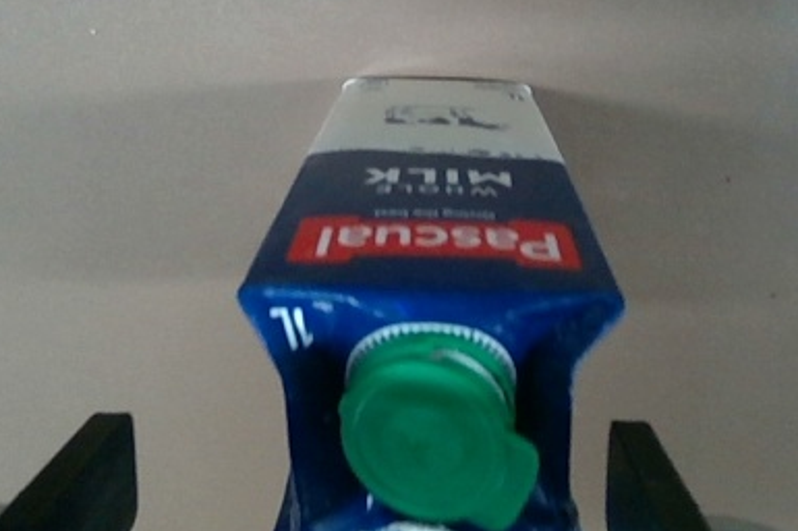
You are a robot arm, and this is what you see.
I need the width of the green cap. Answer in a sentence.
From the image, the width of the green cap is estimated at 30 mm.

